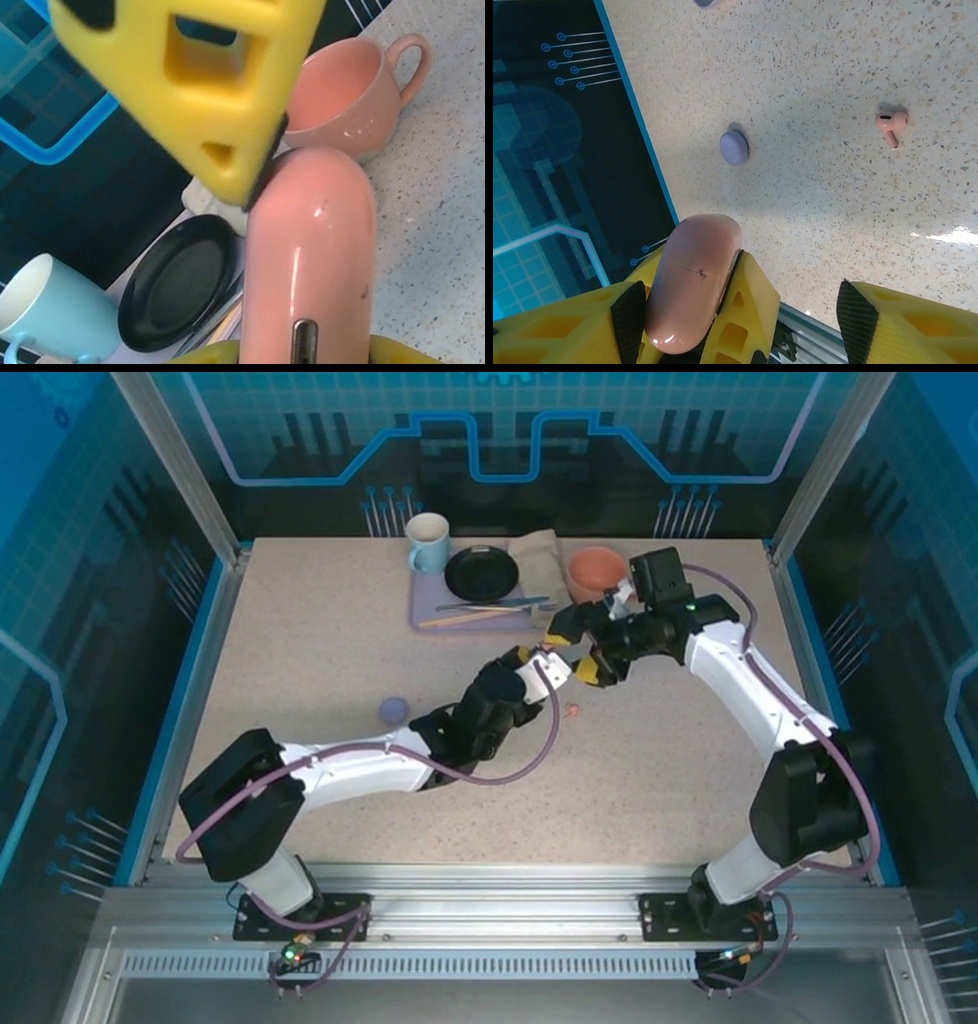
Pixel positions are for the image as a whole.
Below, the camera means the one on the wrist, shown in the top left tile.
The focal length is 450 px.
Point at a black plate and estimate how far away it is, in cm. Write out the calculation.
Location: (174, 282)
Endpoints: (124, 341), (231, 227)
Apparent size = √((231 - 124)² + (341 - 227)²) = 156 px
Actual size ≈ 14.8 cm
Depth = focal length · actual size / apparent size = 450 · 14.8 / 156 = 42.7 cm
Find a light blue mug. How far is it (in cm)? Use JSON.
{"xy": [46, 311], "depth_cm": 39.6}
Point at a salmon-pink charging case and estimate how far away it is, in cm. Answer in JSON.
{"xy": [303, 295], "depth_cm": 6.0}
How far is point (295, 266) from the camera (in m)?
0.06
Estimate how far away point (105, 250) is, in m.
0.54
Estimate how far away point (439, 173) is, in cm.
35.9
